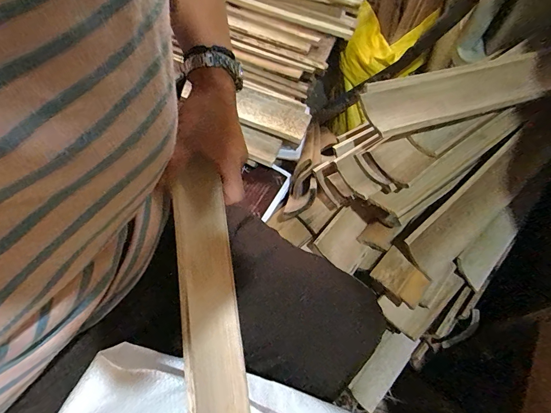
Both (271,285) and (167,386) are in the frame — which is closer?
(167,386)

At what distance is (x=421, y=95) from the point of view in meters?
0.445

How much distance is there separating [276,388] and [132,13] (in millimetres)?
361

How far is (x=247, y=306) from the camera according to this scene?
1.292 ft

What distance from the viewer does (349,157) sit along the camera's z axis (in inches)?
18.83

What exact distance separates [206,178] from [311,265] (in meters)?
0.187

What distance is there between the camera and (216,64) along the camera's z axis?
0.356 m

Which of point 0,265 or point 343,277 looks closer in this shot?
point 0,265

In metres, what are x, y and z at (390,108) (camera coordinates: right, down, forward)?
(0.141, -0.121, 0.431)

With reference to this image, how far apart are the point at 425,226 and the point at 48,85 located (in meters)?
0.441

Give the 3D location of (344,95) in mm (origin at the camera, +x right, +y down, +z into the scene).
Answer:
(188, -303, 959)

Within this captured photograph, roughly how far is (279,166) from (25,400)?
49.2 cm

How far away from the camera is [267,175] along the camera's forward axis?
25.14 inches

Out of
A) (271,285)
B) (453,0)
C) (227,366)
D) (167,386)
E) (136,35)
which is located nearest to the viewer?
(136,35)

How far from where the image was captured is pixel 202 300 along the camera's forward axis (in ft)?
1.026

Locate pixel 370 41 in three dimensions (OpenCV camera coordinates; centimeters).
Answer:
(23.4, -40.6, 86.6)

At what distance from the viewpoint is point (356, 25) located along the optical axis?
2.854 ft

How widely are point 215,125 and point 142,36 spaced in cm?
16.3

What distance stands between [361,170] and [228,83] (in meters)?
0.211

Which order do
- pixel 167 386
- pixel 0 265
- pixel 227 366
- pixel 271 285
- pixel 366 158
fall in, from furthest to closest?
pixel 366 158 → pixel 271 285 → pixel 227 366 → pixel 167 386 → pixel 0 265

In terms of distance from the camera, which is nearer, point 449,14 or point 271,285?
point 271,285

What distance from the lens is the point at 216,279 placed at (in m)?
0.331

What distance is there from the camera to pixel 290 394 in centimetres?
38.2
